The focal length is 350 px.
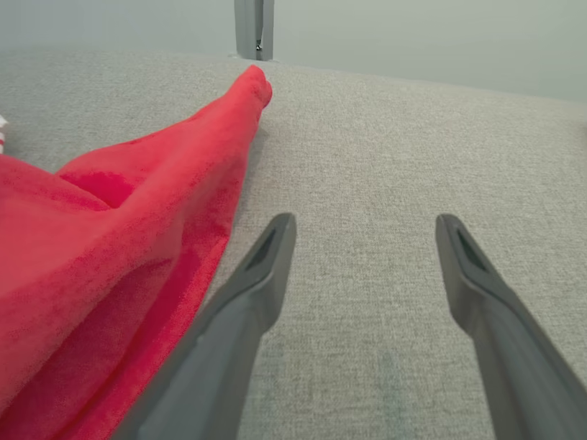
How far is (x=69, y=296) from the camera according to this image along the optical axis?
98mm

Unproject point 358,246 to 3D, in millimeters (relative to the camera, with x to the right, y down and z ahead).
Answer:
(32, 13, 171)

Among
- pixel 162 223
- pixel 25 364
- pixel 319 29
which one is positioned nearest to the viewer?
pixel 25 364

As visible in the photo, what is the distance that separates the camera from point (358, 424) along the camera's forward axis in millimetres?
124

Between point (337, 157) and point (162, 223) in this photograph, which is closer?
point (162, 223)

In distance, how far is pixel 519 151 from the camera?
24.0 cm

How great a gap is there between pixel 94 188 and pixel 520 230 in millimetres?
219

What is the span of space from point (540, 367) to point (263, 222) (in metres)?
0.14

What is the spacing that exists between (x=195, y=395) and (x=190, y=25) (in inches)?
25.78

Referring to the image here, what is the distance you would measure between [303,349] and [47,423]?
3.11 inches

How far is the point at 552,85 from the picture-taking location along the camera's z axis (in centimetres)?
61.4

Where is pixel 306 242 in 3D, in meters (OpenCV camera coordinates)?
(0.007, 0.011, 0.173)

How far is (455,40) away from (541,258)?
1.802 feet

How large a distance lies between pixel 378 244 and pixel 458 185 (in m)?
0.08

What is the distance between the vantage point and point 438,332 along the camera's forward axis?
5.64 inches

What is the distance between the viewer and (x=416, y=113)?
0.28 meters

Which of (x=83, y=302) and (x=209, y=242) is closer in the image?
(x=83, y=302)

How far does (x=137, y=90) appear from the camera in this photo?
27.8cm

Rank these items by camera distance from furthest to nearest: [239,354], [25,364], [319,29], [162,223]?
[319,29]
[162,223]
[25,364]
[239,354]

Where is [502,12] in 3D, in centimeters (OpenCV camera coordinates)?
(35.4, -35.7, 53.3)

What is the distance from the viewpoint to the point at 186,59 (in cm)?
33.8

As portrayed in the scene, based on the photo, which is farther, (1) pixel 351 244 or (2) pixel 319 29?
(2) pixel 319 29

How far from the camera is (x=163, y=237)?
0.396 feet
